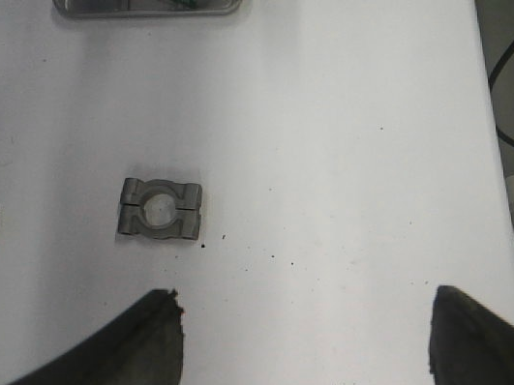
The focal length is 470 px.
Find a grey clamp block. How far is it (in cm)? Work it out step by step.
Position in the image: (184, 224)
Endpoints: (121, 206), (199, 212)
Span in pixels = √((199 − 121)² + (212 − 206)²) = 78 px
True span ≈ 5.2 cm
Distance = focal length × true span ÷ span in pixels = 470 × 5.2 ÷ 78 = 31.3 cm
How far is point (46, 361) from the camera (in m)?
0.304
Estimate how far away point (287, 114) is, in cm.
34.8
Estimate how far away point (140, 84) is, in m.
0.354
